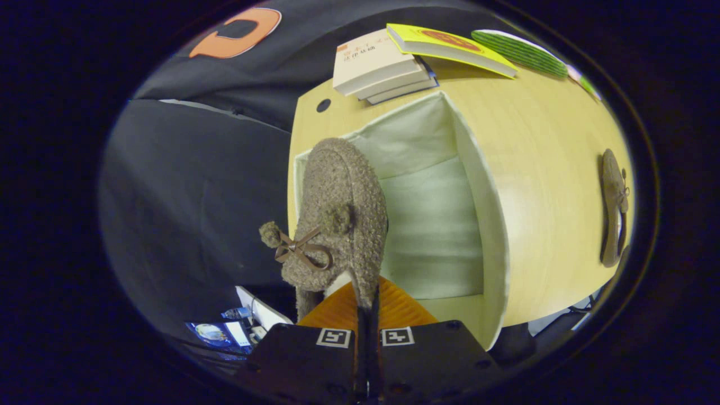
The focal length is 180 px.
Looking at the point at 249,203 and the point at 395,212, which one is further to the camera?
the point at 249,203

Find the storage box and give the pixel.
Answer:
[484, 185]

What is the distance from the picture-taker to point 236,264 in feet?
2.275

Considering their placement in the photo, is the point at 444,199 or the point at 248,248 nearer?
the point at 444,199

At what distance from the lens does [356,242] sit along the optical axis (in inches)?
4.35

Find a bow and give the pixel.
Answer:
(301,250)

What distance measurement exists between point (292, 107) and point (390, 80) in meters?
0.624

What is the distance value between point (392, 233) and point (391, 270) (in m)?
0.074

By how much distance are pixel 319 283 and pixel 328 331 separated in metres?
0.049

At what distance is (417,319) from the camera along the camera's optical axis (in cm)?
7.8

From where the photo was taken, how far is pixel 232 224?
67.5cm

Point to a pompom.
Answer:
[270, 233]

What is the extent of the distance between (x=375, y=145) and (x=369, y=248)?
143 millimetres

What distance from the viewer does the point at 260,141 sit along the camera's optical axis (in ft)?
2.355

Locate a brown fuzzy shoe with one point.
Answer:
(343,214)

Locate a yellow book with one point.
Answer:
(450,47)

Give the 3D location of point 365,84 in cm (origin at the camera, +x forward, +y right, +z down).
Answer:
(28.0, -0.1, -28.0)

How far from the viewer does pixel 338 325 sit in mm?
76

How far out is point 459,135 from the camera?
165 mm

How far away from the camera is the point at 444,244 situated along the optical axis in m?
0.261

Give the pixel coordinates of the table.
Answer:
(540,146)

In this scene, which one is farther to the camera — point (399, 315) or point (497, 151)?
point (497, 151)

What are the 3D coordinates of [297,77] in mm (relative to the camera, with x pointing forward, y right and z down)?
(494, -265, -585)
